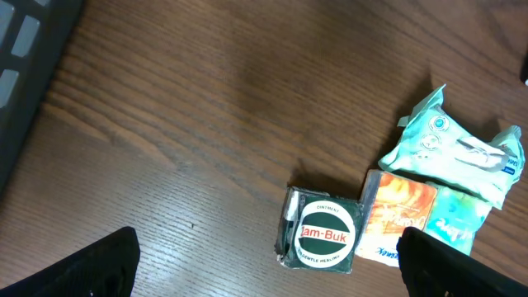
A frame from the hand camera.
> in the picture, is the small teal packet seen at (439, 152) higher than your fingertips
yes
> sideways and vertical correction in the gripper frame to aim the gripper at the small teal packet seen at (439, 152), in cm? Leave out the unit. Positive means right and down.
(+13.9, +2.3)
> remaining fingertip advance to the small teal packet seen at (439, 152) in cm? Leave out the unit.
11.9
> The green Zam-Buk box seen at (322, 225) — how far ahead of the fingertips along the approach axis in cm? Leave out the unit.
9.5
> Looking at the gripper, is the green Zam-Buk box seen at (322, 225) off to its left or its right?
right
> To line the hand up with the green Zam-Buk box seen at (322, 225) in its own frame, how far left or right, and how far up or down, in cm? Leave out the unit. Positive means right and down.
(+4.6, +7.7)
